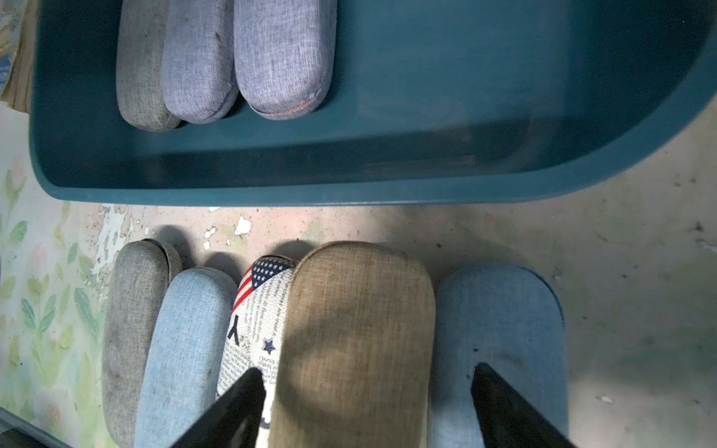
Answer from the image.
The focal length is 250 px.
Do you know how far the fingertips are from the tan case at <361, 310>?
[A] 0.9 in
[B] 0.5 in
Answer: A
